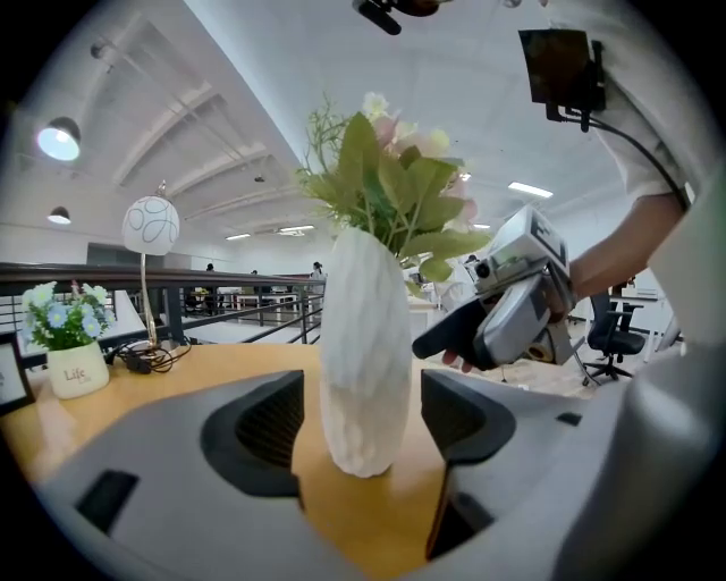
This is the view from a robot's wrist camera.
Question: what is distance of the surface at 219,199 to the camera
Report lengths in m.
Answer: About 3.459 m.

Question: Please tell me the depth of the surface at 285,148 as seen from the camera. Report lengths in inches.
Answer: About 45.0 in.

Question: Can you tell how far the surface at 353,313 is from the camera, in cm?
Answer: About 9.2 cm.

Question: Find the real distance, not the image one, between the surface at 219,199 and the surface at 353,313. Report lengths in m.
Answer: About 5.642 m.

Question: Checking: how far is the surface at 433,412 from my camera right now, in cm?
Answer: About 7.2 cm.

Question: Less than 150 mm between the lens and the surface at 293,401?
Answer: Yep.

